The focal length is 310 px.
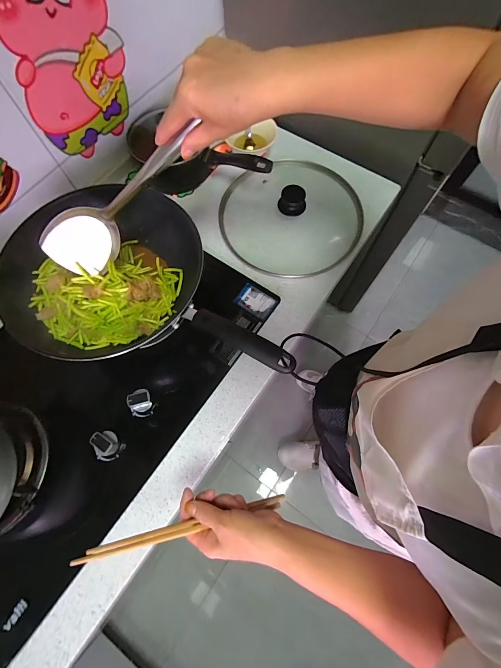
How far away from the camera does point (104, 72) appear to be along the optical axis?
0.614 m

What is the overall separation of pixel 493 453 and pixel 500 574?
63 millimetres

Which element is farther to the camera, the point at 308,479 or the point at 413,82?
the point at 308,479

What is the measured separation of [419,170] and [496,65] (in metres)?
0.536

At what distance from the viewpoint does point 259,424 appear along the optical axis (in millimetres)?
1344

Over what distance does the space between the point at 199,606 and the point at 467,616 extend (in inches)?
56.85

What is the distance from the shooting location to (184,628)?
1.171 metres

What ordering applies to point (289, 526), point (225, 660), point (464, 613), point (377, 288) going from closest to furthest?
point (464, 613) → point (289, 526) → point (225, 660) → point (377, 288)

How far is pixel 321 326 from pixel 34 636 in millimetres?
1286

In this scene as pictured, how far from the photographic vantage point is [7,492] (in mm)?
489

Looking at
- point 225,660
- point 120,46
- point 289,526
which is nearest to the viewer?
point 289,526

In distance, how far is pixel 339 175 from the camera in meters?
0.756

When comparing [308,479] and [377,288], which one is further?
[377,288]

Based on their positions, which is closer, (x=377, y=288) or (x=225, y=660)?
(x=225, y=660)

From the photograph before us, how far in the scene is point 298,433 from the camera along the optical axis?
50.91 inches

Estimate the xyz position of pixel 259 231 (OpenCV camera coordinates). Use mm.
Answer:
(20, -237, 709)

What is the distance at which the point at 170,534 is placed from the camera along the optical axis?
348 millimetres

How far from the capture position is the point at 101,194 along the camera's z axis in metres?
0.563

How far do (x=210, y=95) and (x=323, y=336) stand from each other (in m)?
1.224

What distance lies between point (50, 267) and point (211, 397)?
0.372m

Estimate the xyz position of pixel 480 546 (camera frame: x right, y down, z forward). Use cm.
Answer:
(13.7, 12.7, 18.2)

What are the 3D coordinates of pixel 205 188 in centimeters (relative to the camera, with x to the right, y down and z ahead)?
(-11.2, -36.0, 75.5)

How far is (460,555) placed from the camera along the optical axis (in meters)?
0.191
